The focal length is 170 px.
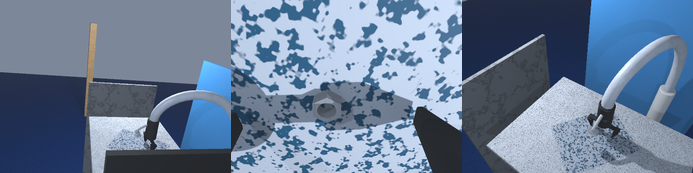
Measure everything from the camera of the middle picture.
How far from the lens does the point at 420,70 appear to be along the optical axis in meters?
0.092

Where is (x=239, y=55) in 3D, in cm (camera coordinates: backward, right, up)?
(-8.6, -5.5, 1.6)

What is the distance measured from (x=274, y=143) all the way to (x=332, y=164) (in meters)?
0.049

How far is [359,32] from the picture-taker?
8.1 cm

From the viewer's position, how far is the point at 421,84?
0.097m

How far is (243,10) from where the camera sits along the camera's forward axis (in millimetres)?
75

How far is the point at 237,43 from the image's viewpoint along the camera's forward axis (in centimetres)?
8.2

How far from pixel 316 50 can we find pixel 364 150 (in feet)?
0.279

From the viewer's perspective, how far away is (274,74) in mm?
92

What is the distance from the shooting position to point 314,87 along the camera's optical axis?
0.097 meters

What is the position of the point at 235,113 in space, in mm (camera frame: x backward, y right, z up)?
(-98, -65, -16)

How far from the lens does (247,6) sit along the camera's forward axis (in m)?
0.074

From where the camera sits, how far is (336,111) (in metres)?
0.096

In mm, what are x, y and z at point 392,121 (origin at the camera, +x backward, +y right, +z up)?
(-112, 31, -24)
